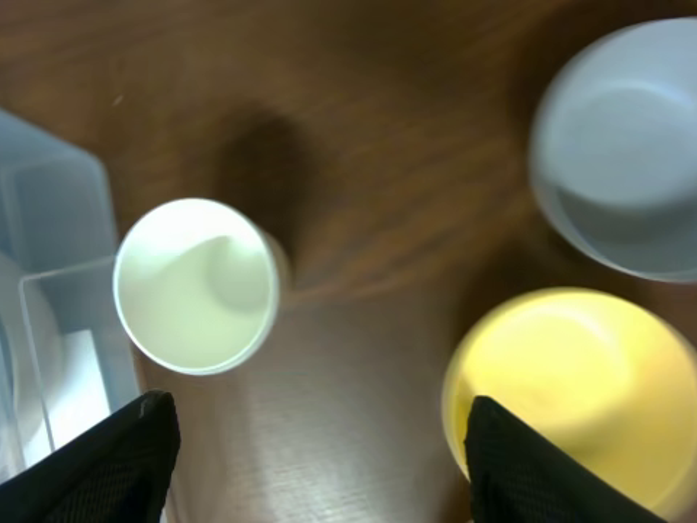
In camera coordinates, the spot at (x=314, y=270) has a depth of 28.7 cm.
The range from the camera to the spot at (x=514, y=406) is 27.9 cm.
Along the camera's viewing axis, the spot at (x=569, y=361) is 27.6 cm out.
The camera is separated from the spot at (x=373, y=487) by 28.9 cm.
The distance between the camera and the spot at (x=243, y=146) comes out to 28.8 cm.
